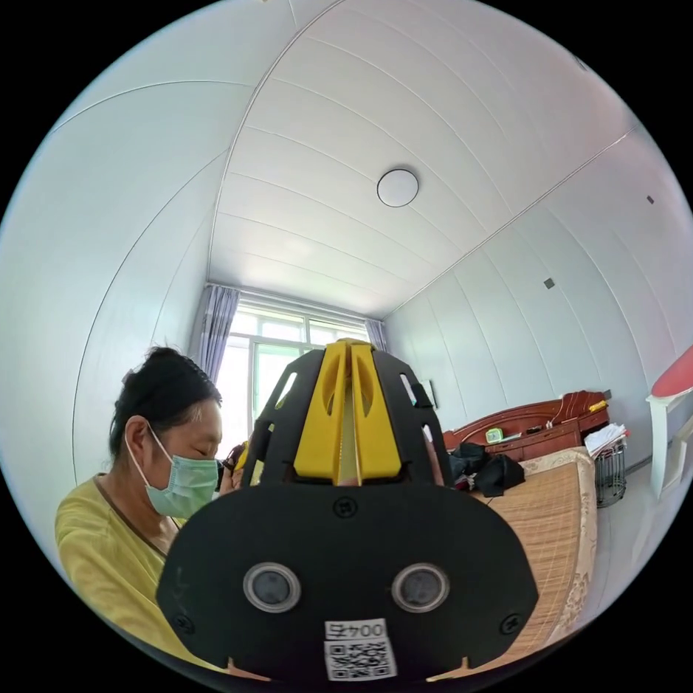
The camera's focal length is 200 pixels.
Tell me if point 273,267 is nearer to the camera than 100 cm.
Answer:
no
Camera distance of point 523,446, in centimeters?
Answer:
156.8 cm from the camera.
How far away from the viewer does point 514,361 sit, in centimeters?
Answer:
About 200.8 cm from the camera.
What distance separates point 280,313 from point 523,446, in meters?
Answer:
It's about 3.776 m.
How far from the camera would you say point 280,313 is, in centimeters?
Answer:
318.2 cm or so.
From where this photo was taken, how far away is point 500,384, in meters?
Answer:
I'd estimate 2.136 m.
